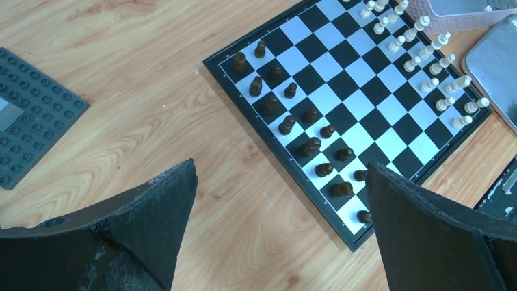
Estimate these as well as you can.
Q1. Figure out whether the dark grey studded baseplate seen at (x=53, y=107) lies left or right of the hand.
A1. left

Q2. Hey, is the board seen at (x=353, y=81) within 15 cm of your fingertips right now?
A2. nope

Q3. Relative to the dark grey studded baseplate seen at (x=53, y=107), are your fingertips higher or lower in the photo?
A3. lower

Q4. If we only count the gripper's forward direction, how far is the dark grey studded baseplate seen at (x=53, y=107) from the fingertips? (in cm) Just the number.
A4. 16.7

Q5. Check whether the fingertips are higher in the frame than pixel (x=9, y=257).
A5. yep

